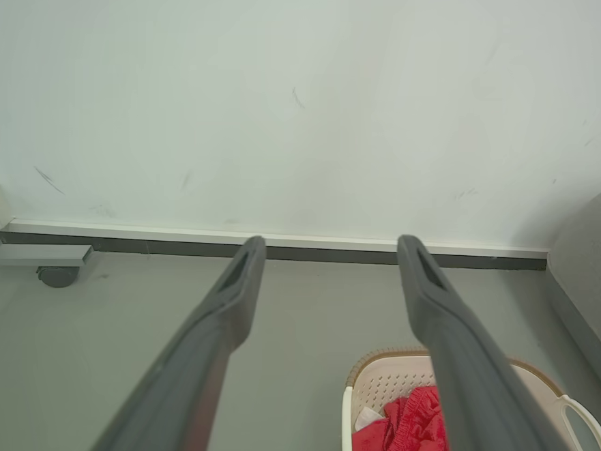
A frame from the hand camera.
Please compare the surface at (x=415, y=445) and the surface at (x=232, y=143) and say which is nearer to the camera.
the surface at (x=415, y=445)

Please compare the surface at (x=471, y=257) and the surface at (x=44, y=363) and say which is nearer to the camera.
the surface at (x=44, y=363)

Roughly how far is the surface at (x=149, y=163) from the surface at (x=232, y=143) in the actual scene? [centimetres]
about 16 centimetres

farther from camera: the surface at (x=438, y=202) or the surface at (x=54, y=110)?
the surface at (x=438, y=202)

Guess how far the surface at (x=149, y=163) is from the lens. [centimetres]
about 64 centimetres

